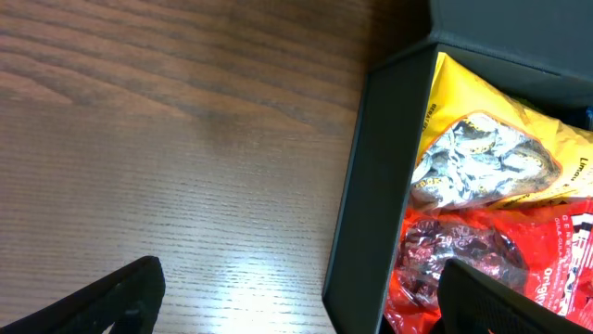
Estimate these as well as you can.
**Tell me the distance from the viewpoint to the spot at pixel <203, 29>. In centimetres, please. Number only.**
19.9

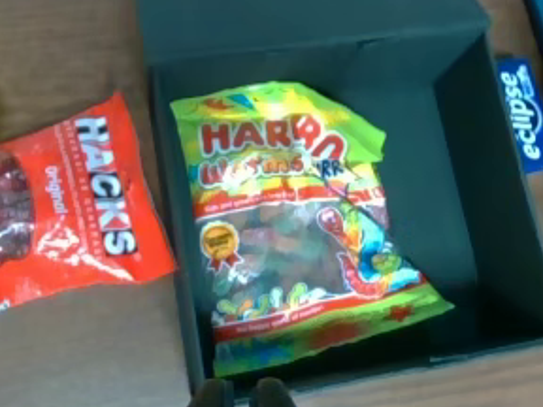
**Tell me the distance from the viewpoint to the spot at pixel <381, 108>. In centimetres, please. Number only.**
42.3

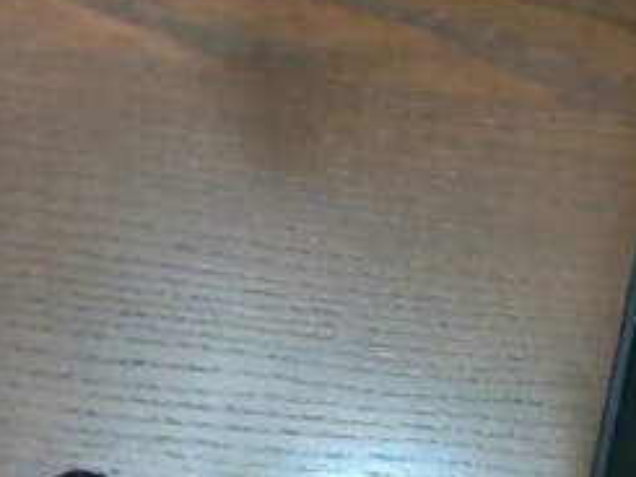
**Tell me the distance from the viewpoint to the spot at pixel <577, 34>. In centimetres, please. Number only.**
20.6

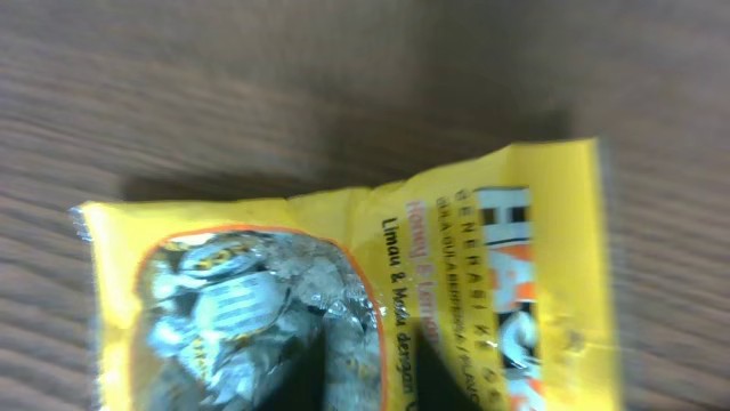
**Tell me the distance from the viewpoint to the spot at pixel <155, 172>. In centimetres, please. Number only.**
13.9

